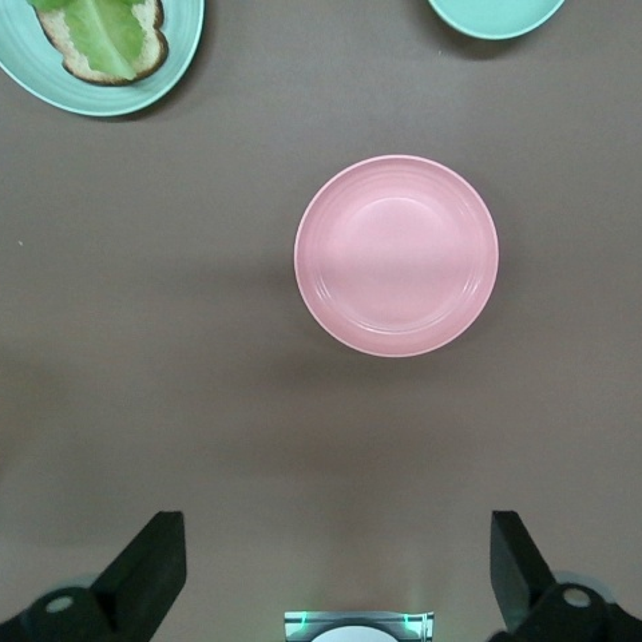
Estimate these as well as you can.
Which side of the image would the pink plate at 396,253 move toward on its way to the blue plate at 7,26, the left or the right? Left.
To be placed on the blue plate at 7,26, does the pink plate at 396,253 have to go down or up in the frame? Up.
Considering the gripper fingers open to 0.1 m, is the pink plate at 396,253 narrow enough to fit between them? No.
